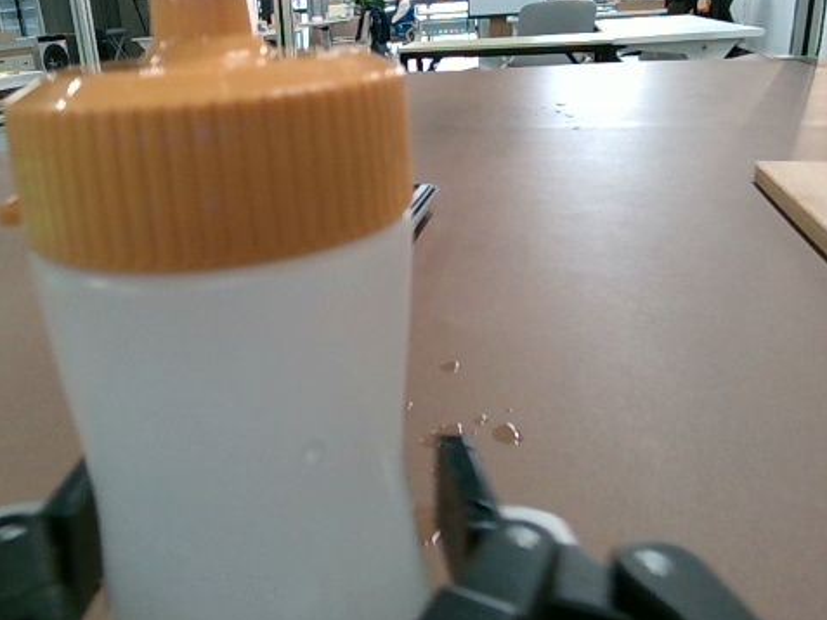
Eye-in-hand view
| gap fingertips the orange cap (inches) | 4.2 |
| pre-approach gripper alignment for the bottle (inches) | left: 0.2 and up: 2.8 |
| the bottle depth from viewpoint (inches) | 3.2 |
